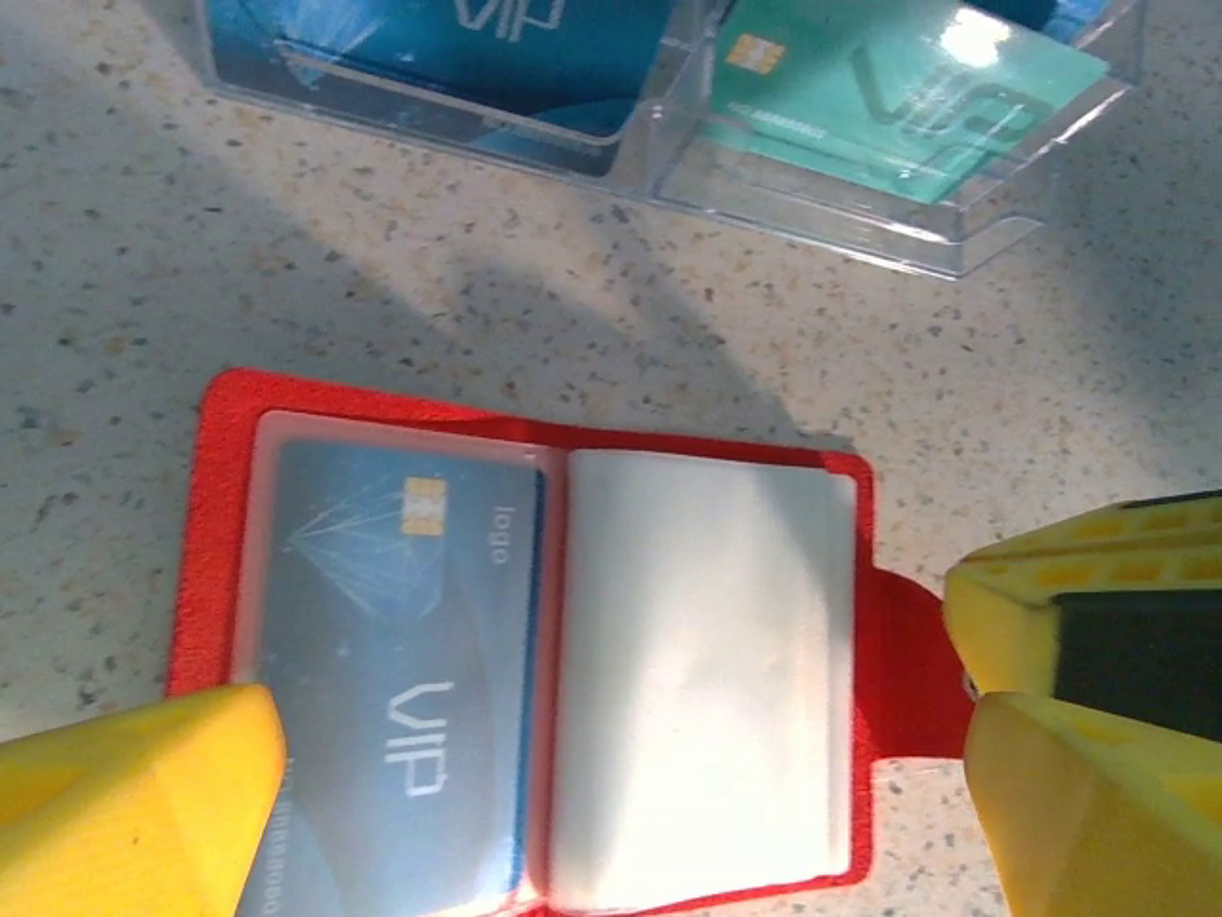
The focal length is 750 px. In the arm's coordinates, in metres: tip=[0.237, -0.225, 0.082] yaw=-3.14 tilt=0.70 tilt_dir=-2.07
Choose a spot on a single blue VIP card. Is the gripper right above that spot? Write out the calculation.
Single blue VIP card: at (401, 650)
Going straight down, the gripper lands at: (505, 662)
Gap right in the picture ≈ -0.020 m
Gap up in the picture ≈ 0.004 m
Picture right, in the arm's axes = (cos(yaw), sin(yaw)) = (cos(-3.14), sin(-3.14)) = (-1.000, -0.002)
Picture up, in the arm's axes = (-sin(yaw), cos(yaw)) = (0.002, -1.000)
Move = gap right × picture right + gap up × picture up = -0.020 × (-1.000, -0.002) + 0.004 × (0.002, -1.000) = (0.020, -0.004) m
Goal = tip + move = (0.237, -0.225) + (0.020, -0.004) = (0.257, -0.229) m
Distance to move = √(0.020² + (-0.004)²) = 0.02040 m
Lined up (within 0.02 m)? 0.02040 ≥ 0.02, so no
